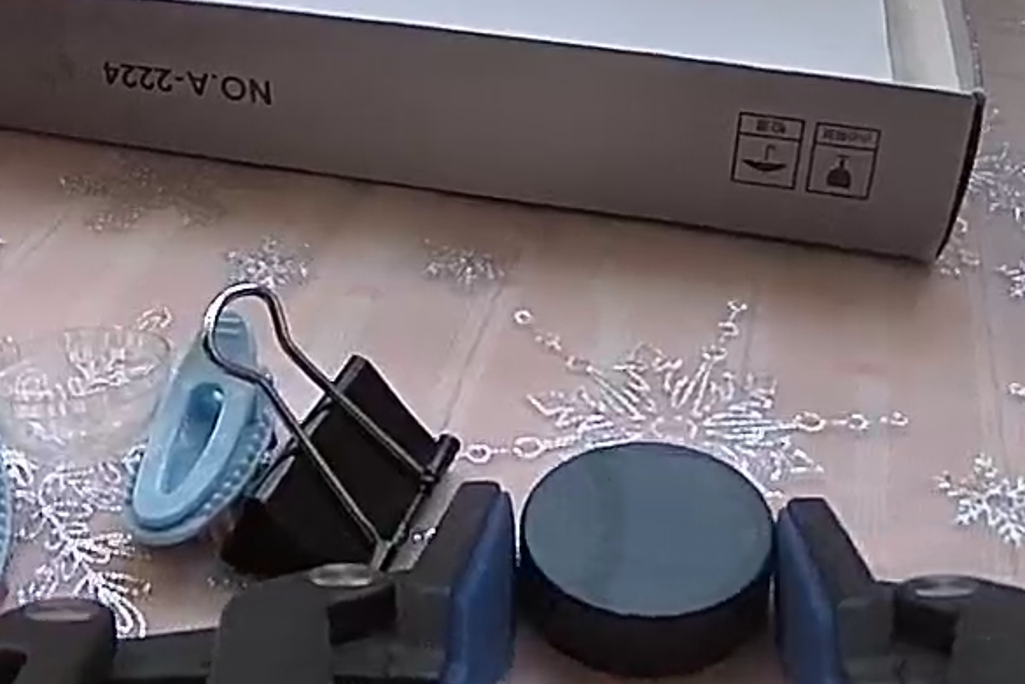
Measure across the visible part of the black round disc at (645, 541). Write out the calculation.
Actual size ≈ 2.9 cm
Edge pixels: (645, 443), (645, 676)
Apparent size = 676 − 443 = 233 px
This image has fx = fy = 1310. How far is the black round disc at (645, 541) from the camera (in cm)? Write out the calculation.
Depth = focal length × actual size / apparent size = 1310 × 2.9 / 233 = 16.3 cm
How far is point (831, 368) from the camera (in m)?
0.219
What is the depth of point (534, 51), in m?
0.235
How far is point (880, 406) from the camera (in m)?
0.210
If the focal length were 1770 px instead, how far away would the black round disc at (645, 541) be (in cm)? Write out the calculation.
Depth = focal length × actual size / apparent size = 1770 × 2.9 / 233 = 22.0 cm
